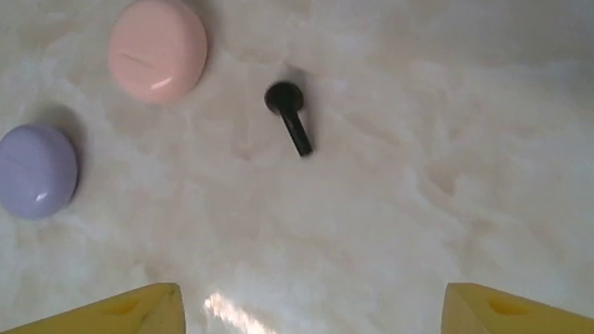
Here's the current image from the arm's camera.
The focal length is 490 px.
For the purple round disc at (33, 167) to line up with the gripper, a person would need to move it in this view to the right.
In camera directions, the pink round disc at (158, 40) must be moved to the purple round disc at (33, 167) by 7.0cm left, 5.8cm down and 2.6cm forward.
